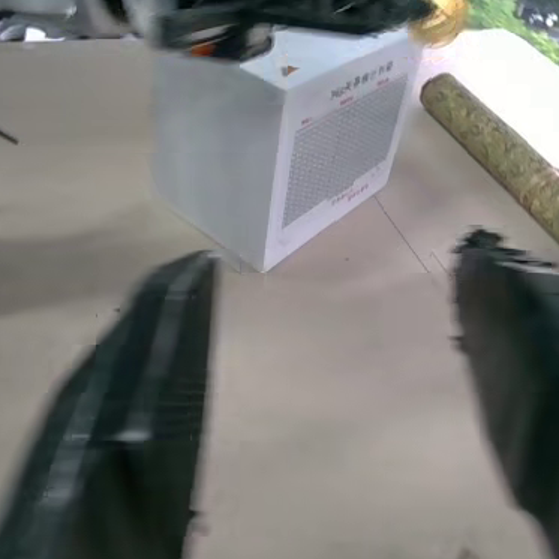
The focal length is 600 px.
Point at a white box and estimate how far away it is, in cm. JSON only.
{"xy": [283, 146], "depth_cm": 35.9}
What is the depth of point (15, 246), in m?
0.409
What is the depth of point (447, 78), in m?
0.587
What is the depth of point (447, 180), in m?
0.538
